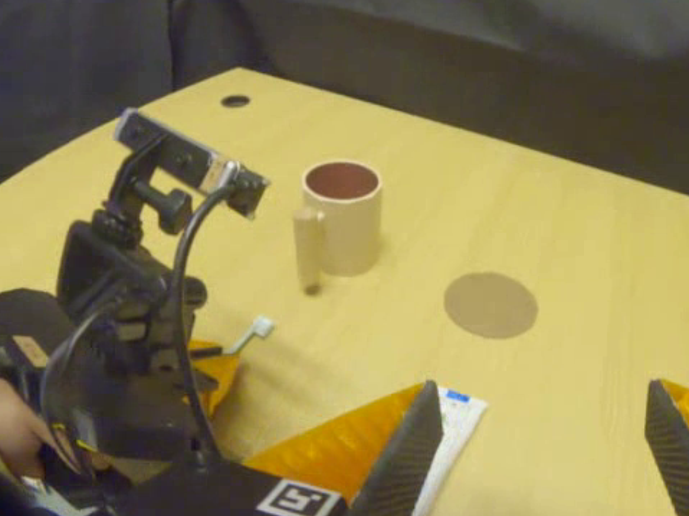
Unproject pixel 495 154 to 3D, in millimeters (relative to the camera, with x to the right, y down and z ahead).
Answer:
(233, -184, 674)

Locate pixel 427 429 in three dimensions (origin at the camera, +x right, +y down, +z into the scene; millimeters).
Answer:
(21, 63, 140)

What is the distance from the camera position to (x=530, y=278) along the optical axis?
18.10 inches

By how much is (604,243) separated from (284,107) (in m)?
0.591

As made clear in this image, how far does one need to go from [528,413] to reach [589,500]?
0.322 feet

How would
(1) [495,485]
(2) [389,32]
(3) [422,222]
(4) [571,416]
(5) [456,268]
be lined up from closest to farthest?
(1) [495,485], (4) [571,416], (5) [456,268], (3) [422,222], (2) [389,32]

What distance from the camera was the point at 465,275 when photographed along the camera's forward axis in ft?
1.534

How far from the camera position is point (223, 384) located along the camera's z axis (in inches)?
12.80

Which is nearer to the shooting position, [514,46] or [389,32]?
[514,46]

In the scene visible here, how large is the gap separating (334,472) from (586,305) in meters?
0.402

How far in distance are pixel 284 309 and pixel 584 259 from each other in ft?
1.116

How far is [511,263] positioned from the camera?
479 mm

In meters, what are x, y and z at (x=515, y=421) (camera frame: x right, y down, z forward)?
(0.121, 0.153, 0.333)

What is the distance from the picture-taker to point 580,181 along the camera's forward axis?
61.4 cm

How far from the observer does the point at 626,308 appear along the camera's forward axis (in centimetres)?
41.4

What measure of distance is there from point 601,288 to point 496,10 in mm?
511

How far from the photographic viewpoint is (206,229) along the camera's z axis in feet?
1.722

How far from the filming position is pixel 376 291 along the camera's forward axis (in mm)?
454

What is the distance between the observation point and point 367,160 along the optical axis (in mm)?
647

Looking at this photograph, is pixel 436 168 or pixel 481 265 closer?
pixel 481 265

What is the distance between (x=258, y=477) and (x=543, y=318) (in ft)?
1.261

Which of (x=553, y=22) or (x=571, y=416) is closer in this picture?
(x=571, y=416)

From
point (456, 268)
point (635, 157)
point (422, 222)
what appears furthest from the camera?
point (635, 157)
